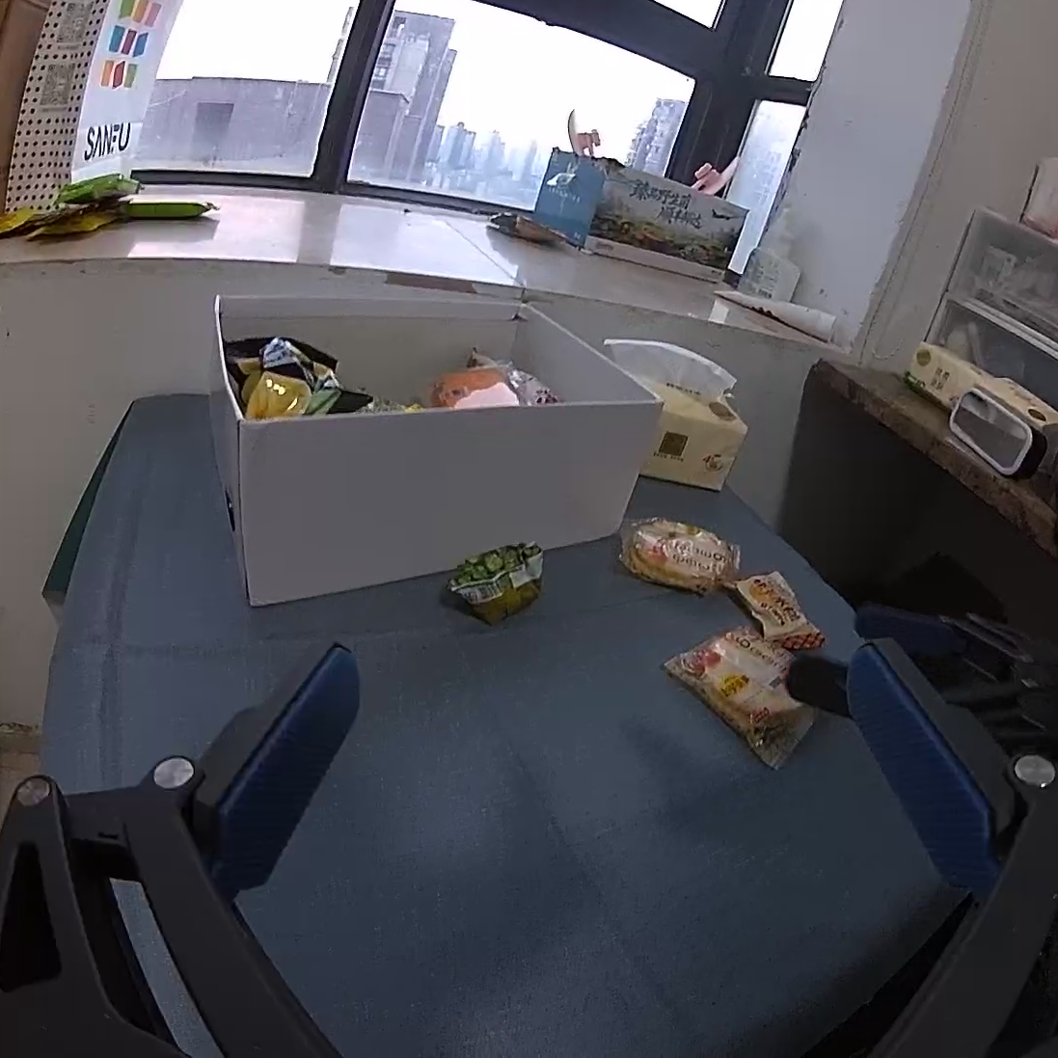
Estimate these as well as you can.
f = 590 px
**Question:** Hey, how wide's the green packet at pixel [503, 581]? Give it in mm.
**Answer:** Around 54 millimeters across.

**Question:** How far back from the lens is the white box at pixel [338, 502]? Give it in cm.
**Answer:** It's 29.6 centimeters away.

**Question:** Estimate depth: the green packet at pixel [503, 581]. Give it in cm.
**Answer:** The green packet at pixel [503, 581] sits about 34.3 centimeters away.

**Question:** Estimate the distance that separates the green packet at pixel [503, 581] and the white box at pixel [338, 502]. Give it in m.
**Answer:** 0.107 meters or so.

